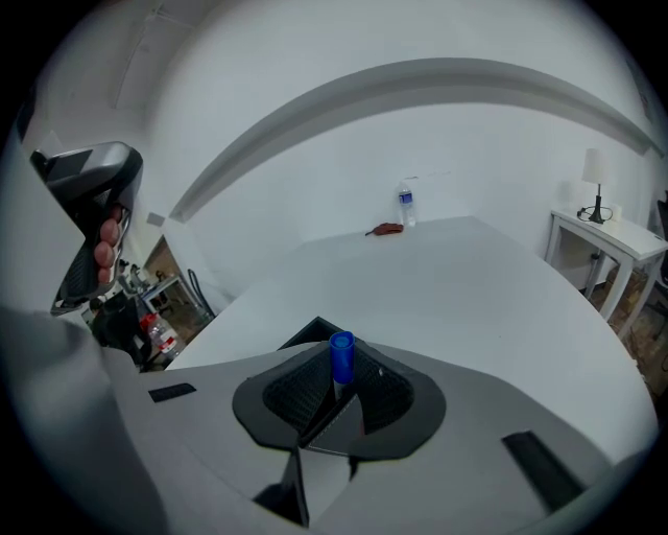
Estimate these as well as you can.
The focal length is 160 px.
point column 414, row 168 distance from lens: 54 centimetres
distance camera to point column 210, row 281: 144 centimetres
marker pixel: column 340, row 352
